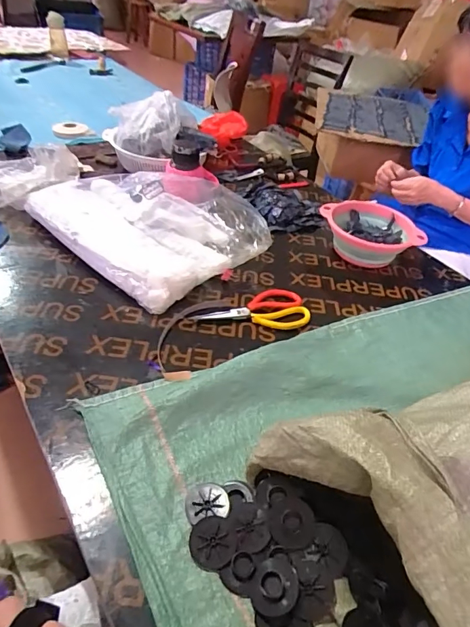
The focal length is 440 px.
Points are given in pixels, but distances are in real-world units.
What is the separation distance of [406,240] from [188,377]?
0.555 m

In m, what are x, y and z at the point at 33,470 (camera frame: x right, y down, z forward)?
(-0.570, 0.444, 1.248)

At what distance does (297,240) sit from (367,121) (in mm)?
803

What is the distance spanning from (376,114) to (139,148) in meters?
0.957

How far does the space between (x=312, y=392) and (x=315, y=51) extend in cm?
216.7

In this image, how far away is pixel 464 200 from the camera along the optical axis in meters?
1.145

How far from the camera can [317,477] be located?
484 mm

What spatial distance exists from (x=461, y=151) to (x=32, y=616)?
1.312 meters

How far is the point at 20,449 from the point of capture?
1278 mm

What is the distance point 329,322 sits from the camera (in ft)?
2.579

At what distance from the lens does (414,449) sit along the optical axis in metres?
0.439

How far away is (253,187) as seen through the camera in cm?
111.5

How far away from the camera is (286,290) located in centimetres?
82.9

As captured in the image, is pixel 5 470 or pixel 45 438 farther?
pixel 5 470

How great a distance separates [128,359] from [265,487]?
28.6cm

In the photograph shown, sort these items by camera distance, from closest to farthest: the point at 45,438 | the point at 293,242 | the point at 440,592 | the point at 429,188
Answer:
1. the point at 440,592
2. the point at 45,438
3. the point at 293,242
4. the point at 429,188

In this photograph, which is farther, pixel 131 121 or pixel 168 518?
pixel 131 121

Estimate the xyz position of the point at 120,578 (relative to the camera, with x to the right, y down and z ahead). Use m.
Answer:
(-0.115, 0.267, 0.442)

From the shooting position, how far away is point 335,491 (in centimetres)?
49.0

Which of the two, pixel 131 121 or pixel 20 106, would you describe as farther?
pixel 20 106

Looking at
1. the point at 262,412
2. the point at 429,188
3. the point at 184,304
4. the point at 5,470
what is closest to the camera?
the point at 262,412

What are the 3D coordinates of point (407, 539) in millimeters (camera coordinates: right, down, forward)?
(154, 202, 391)

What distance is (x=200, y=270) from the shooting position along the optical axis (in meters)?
0.804
